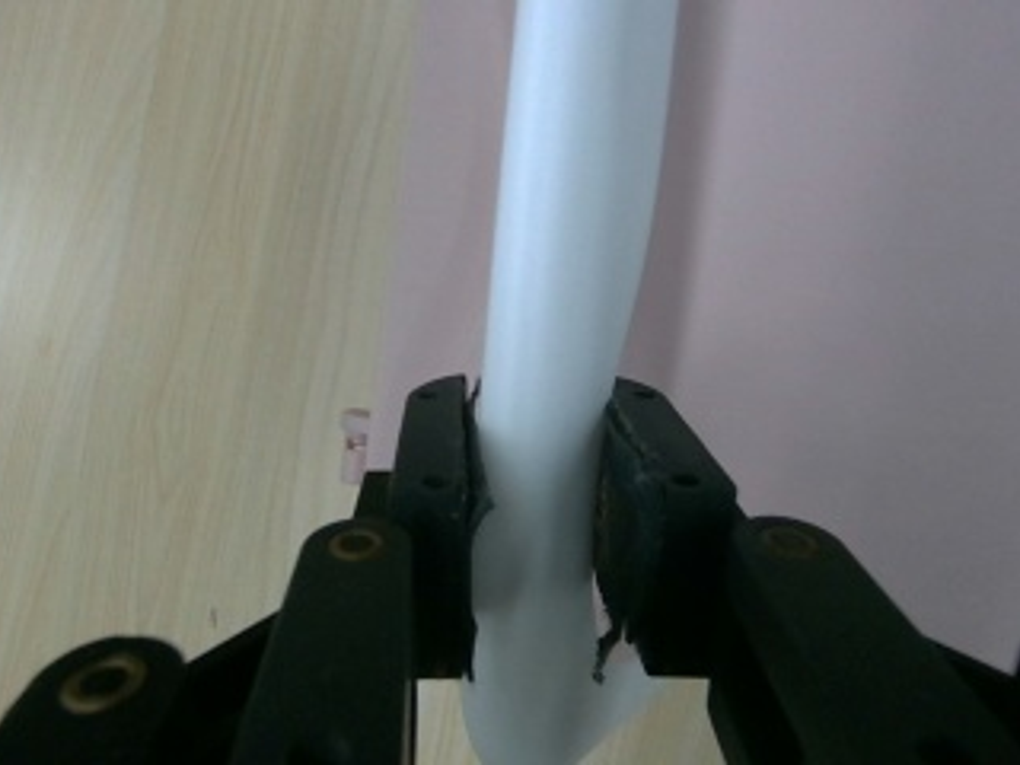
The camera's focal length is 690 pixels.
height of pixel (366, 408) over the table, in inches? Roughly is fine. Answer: Measured up from the table, pixel (366, 408) is at 0in.
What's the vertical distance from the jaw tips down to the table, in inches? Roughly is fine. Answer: The fingertips are 8in off the table.
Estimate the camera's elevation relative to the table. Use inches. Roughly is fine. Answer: The lens's height over the table is 12in.
